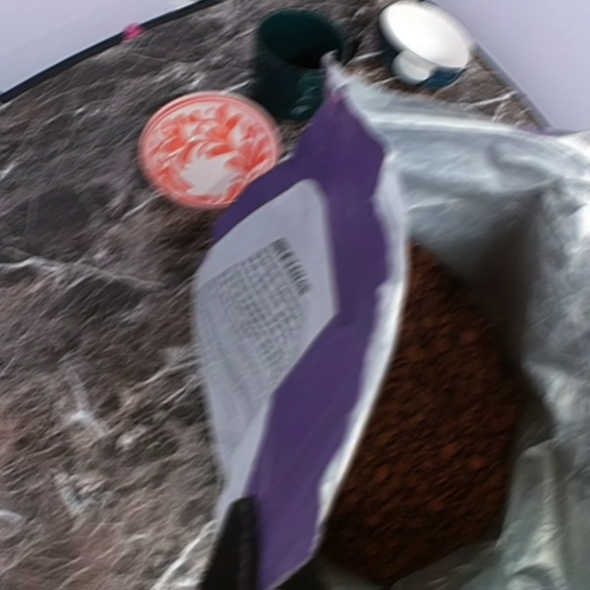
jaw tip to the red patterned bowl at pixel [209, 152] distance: 357 mm.
